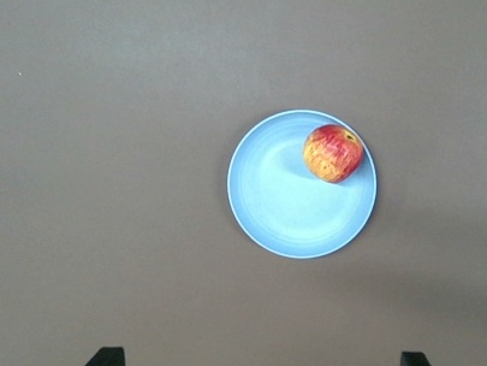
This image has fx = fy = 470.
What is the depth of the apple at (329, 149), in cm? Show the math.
True size ≈ 7.0 cm
Edge pixels: (312, 132), (352, 172)
Size in the image = √((352 − 312)² + (172 − 132)²) = 57 px
Distance = focal length × true size / size in the image = 470 × 7.0 / 57 = 57.7 cm
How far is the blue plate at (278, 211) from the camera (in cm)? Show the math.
True size ≈ 20.1 cm
Edge pixels: (301, 110), (301, 258)
Size in the image = 258 − 110 = 148 px
Distance = focal length × true size / size in the image = 470 × 20.1 / 148 = 63.8 cm
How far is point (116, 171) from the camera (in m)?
0.67
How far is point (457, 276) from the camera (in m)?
0.65
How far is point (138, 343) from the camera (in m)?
0.71
